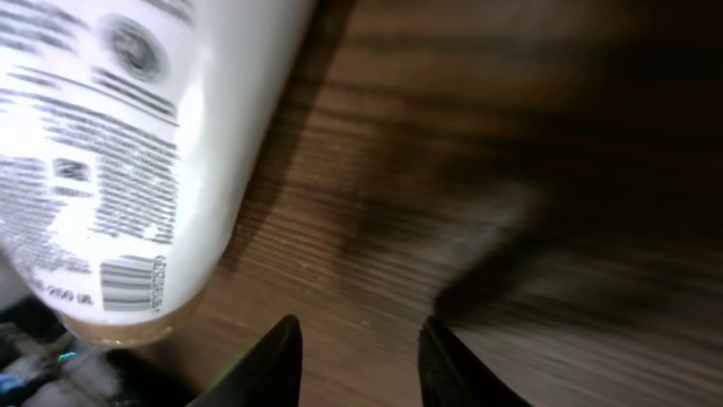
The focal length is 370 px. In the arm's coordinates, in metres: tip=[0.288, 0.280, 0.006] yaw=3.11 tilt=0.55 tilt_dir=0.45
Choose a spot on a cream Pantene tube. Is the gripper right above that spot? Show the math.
Cream Pantene tube: at (141, 79)
Spot straight below the gripper: (381, 296)
Gap right in the image ≈ -0.027 m
Gap up in the image ≈ 0.067 m
Image right, in the arm's axes = (cos(yaw), sin(yaw)) = (cos(3.11), sin(3.11)) = (-1.000, 0.032)
Image up, in the arm's axes = (-sin(yaw), cos(yaw)) = (-0.032, -1.000)
Move = gap right × image right + gap up × image up = -0.027 × (-1.000, 0.032) + 0.067 × (-0.032, -1.000) = (0.025, -0.068) m
Target = tip + move = (0.288, 0.280) + (0.025, -0.068) = (0.313, 0.212) m
Length of the move = √(0.025² + (-0.068)²) = 0.072 m
Lined up (within 0.02 m)? 0.072 ≥ 0.02, so no
